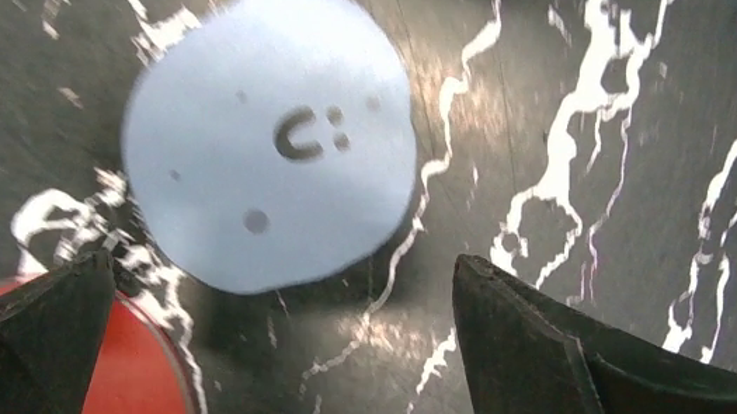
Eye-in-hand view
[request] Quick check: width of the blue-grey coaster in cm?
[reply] Around 8.6 cm.
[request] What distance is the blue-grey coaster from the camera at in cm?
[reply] Around 17.7 cm.
